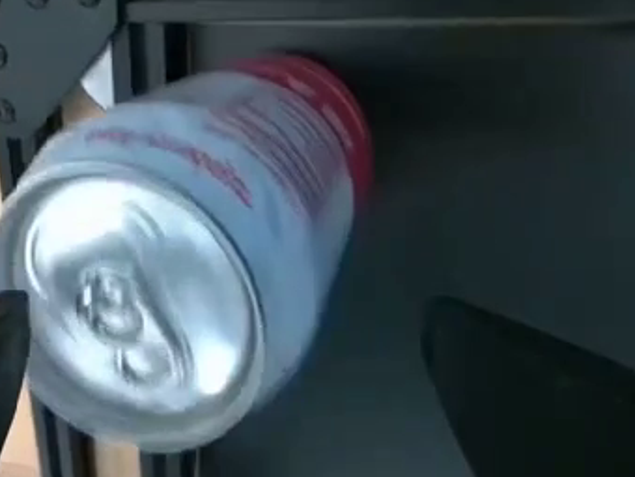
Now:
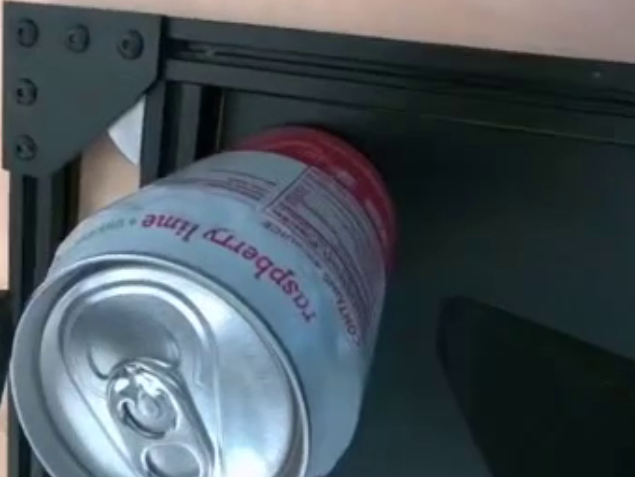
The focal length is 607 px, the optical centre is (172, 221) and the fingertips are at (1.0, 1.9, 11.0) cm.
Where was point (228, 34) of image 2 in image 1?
out of view
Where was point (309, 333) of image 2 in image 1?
[251, 219]
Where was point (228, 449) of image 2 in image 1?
[194, 344]
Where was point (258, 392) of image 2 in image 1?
[212, 283]
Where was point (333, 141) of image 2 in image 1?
[301, 62]
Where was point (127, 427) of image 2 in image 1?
[101, 336]
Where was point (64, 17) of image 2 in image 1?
out of view
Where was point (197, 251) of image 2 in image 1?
[136, 153]
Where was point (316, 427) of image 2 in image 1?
[268, 306]
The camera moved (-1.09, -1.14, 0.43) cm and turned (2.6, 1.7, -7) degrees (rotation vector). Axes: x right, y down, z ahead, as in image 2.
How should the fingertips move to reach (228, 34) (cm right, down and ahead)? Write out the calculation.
Same point in image 1: out of view, so can't triangulate
Depth by eye: about 18.5 cm
Right of the camera = (x - centre x) * depth / focal length = (228 - 172) * 18.5 / 607 = 1.7 cm
Down from the camera = (y - centre y) * depth / focal length = (34 - 221) * 18.5 / 607 = -5.7 cm
Offset = (right, down, depth) - fingertips = (1.7, -5.7, 18.5) - (1.0, 1.9, 11.0) = (0.7, -7.6, 7.5) cm
Between the fingers? no
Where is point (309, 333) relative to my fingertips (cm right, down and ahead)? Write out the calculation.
Same point in image 1: (251, 219)
Lens distortion: small
Without the rotation = (251, 219) rotated by (-2.6, -1.7, 7) degrees = (231, 255)
Parallax in x = 231 - 309 = -78 px
Pixels from centre = 231 - 172 = 59 px
Depth = (focal length * move right - pixels from centre * move ahead) / parallax = (607 * (-1.09) - 59 * 0.43) / (-78) = (-661.63 - 25.37) / (-78) = -687 / (-78) = 8.8 cm
Right of the camera = (x - centre x) * depth / focal length = (309 - 172) * 8.8 / 607 = 2.0 cm
Down from the camera = (y - centre y) * depth / focal length = (333 - 221) * 8.8 / 607 = 1.6 cm
Offset = (right, down, depth) - fingertips = (2.0, 1.6, 8.8) - (1.0, 1.9, 11.0) = (1.0, -0.3, -2.2) cm
Between the fingers? yes
